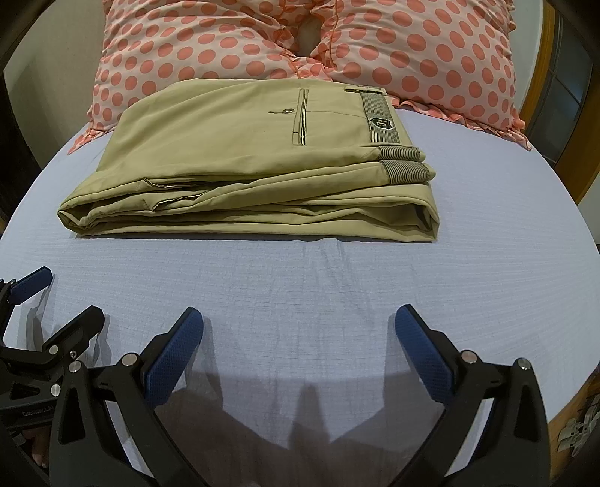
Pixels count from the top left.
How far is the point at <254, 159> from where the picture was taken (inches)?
5.1 inches

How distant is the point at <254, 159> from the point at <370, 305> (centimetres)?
10.6 centimetres

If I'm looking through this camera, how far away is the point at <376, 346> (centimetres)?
10.0 centimetres

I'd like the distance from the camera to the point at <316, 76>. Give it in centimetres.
28.7 centimetres

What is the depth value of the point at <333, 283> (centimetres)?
11.9 centimetres

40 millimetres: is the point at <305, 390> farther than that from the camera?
yep

